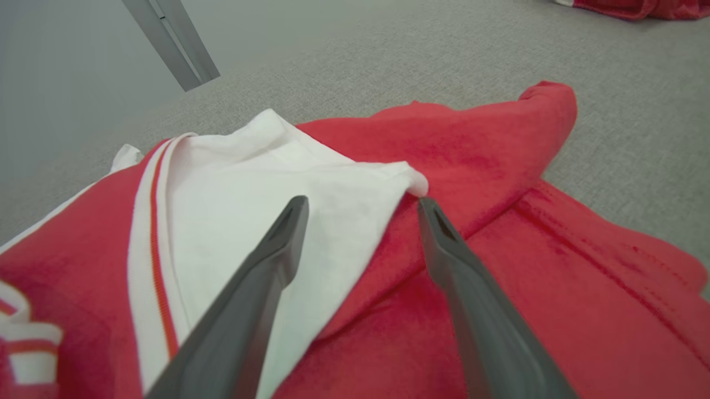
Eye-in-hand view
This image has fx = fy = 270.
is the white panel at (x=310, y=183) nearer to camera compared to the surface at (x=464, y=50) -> yes
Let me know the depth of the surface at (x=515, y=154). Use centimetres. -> 11.8 cm
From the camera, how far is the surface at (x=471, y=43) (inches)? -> 9.3 in
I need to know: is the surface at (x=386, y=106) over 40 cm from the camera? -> no
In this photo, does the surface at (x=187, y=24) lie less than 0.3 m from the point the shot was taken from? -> no
